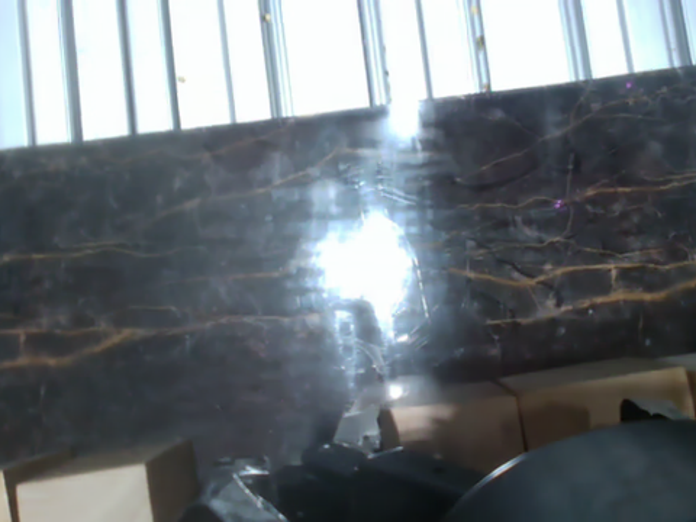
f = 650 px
(1) Under 20 inches from the camera, pixel x=181, y=26?
Solution: yes
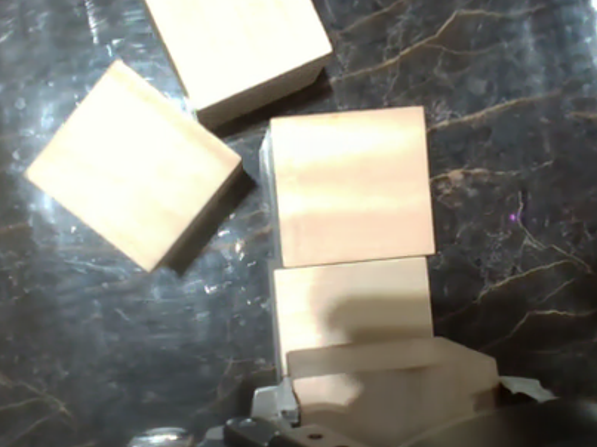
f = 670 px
(2) Under 20 inches from the camera, pixel x=277, y=187?
Solution: yes
